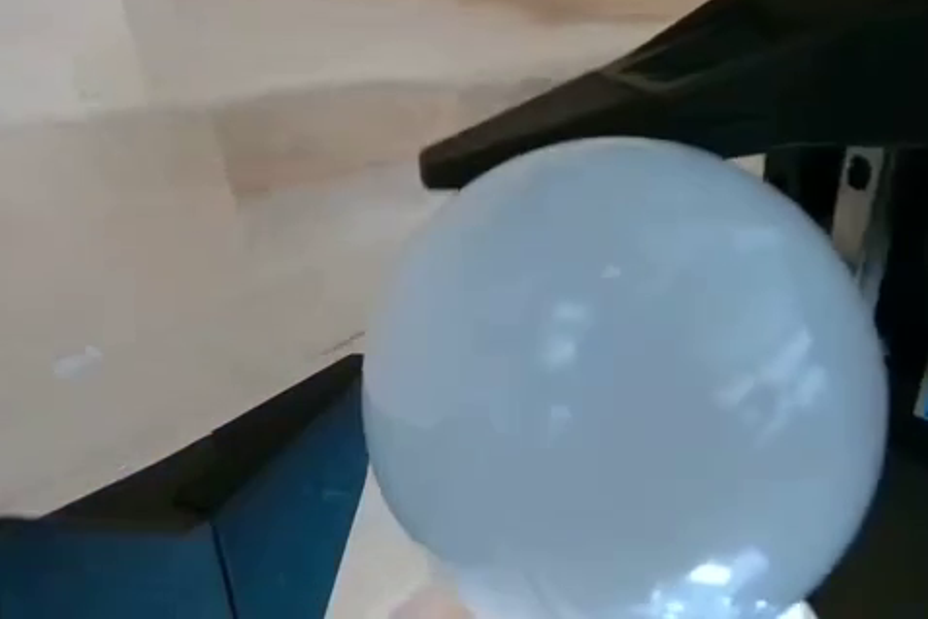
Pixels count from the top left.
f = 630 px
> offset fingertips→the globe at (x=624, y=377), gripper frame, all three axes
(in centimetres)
That's 0.2 cm right, 2.4 cm up and 4.1 cm back.
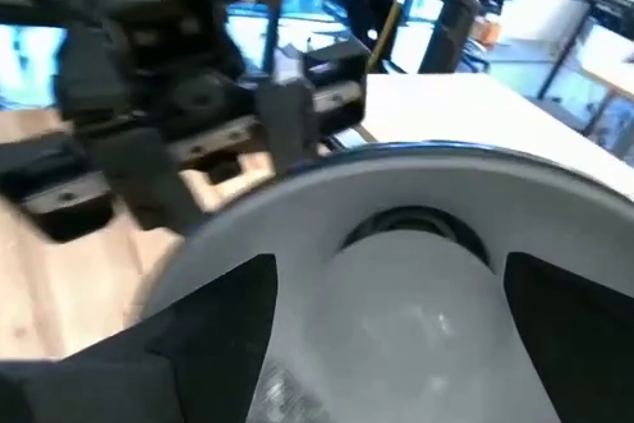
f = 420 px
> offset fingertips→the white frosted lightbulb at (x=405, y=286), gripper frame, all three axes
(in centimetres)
That's 0.6 cm right, 1.8 cm down and 2.1 cm forward.
